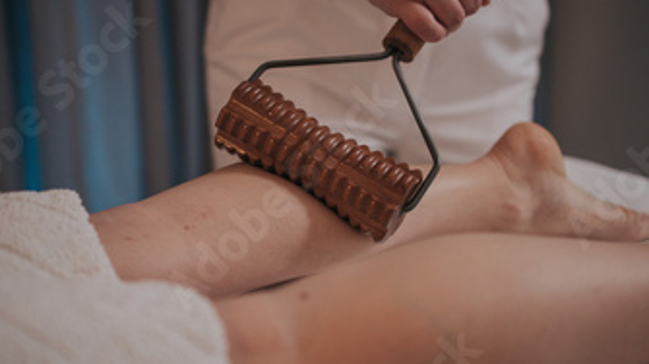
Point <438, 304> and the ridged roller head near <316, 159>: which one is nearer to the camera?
point <438, 304>
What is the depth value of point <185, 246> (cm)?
approximately 57.3 cm
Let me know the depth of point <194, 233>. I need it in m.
approximately 0.581 m
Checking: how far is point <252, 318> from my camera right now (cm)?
approximately 49.9 cm
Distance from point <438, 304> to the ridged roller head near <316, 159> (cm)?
approximately 14.5 cm
